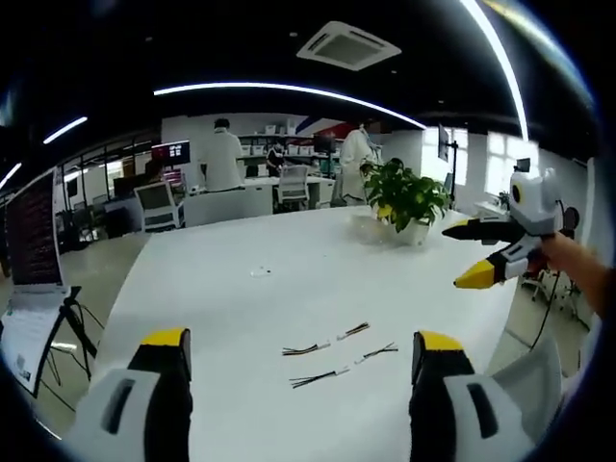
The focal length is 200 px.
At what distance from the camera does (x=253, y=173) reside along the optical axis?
229.38 inches

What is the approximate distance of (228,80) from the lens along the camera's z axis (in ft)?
9.87

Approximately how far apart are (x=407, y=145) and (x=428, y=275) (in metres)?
6.87

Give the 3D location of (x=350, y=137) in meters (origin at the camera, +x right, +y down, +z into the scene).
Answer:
(0.382, -0.867, 1.580)

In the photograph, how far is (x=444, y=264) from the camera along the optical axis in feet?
2.06

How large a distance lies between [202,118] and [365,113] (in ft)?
16.70

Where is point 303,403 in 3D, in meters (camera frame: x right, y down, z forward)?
(-0.005, 0.250, 0.228)

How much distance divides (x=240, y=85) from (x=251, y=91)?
4.762 ft

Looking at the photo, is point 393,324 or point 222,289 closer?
point 393,324

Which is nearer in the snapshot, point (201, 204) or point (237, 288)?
point (237, 288)

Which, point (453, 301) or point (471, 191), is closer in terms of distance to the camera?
point (453, 301)

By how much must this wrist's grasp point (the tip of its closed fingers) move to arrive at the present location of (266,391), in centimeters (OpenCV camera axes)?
(-6.1, 19.1, 12.1)

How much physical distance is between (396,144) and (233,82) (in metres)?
5.64

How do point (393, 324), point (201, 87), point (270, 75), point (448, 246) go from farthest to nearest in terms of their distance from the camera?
point (270, 75) > point (201, 87) > point (448, 246) > point (393, 324)

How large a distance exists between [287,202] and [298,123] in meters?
3.94

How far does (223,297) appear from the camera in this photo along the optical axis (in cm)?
46.5

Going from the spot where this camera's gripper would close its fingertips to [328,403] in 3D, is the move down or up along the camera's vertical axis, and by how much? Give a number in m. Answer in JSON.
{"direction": "down", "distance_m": 0.200}

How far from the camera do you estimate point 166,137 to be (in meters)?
4.09

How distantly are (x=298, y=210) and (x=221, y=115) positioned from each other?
401.8 centimetres

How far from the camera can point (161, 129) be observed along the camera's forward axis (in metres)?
3.93

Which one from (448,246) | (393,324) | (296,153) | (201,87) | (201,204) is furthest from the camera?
(296,153)

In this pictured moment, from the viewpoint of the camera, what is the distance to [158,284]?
0.48 metres

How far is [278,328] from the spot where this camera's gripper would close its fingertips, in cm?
29.8

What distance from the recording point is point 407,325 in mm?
376

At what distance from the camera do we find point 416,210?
2.310ft

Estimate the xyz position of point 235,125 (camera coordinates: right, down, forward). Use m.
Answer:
(-2.140, -3.336, 5.136)

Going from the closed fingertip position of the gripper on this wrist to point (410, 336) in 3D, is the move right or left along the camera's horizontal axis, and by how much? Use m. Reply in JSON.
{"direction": "right", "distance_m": 0.219}
